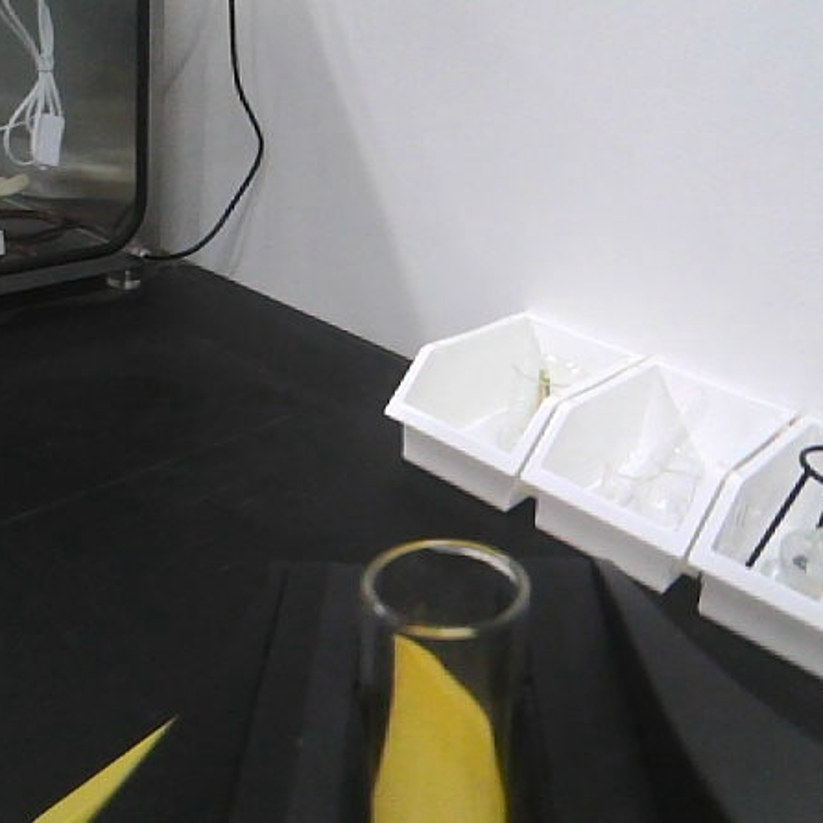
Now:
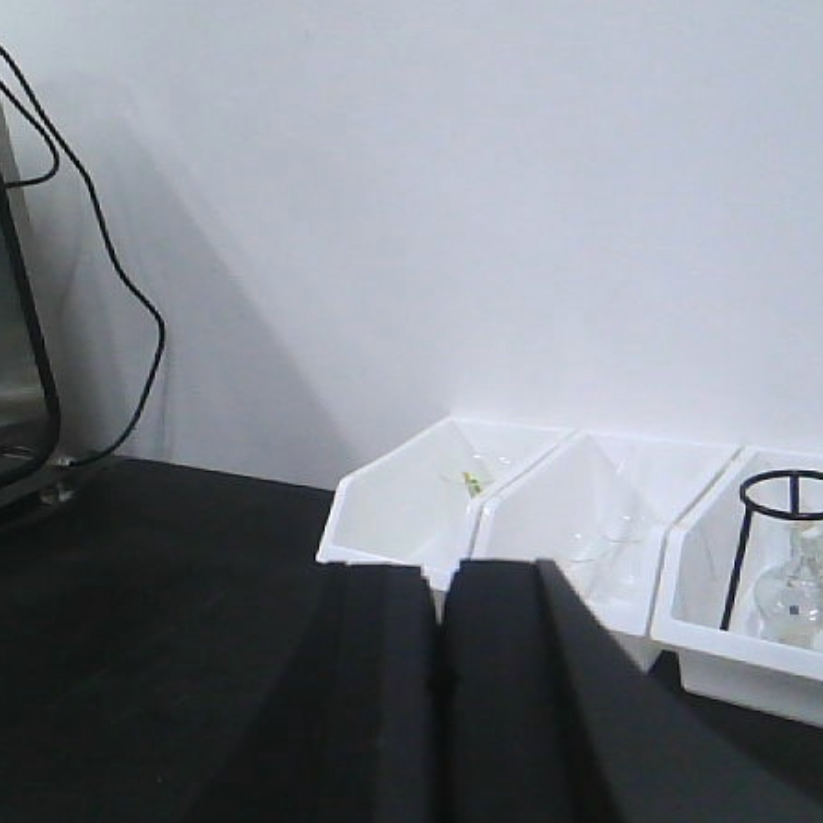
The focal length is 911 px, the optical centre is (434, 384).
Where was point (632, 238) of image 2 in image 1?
[762, 195]
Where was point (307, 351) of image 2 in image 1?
[402, 211]
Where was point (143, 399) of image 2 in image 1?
[226, 212]
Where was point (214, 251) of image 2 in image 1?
[337, 88]
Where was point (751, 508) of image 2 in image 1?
[809, 474]
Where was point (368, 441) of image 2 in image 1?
[439, 310]
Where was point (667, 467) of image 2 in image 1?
[722, 414]
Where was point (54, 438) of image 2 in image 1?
[134, 227]
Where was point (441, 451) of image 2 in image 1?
[512, 342]
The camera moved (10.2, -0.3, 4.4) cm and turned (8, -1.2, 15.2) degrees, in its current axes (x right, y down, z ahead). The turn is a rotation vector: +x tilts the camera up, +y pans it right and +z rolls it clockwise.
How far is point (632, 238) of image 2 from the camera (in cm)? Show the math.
Match in image 1: (762, 195)
Lens distortion: small
Without the rotation = (762, 195) rotated by (-8, 1.2, -15.2) degrees = (731, 243)
Disparity in x = 731 - 632 = 99 px
Pixels from centre = 731 - 434 = 297 px
Depth = (focal length × move right - pixels from centre × move ahead) / disparity = (911 × 10.2 - 297 × 4.4) / 99 = (9292.2 - 1306.8) / 99 = 7985.4 / 99 = 80.7 cm
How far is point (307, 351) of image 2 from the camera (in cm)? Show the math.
Match in image 1: (402, 211)
Lens distortion: small
Without the rotation = (402, 211) rotated by (-8, 1.2, -15.2) degrees = (394, 350)
Disparity in x = 394 - 307 = 87 px
Pixels from centre = 394 - 434 = -40 px
Depth = (focal length × move right - pixels from centre × move ahead) / disparity = (911 × 10.2 - (-40) × 4.4) / 87 = (9292.2 - (-176)) / 87 = 9468.2 / 87 = 108.8 cm
